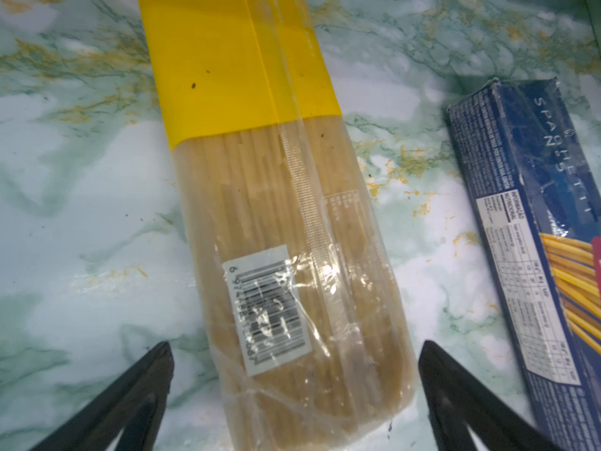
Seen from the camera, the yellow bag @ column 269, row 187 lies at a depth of 9.9 centimetres.
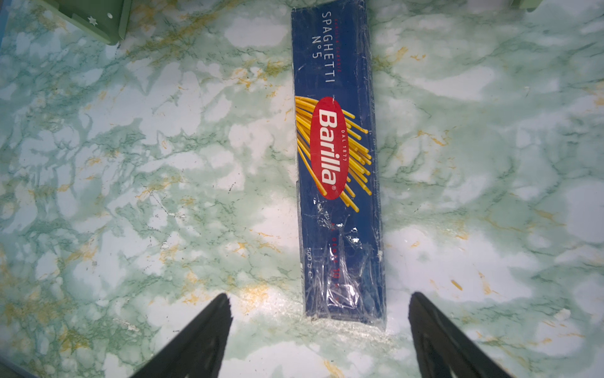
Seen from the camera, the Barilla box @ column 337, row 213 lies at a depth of 16.9 centimetres.
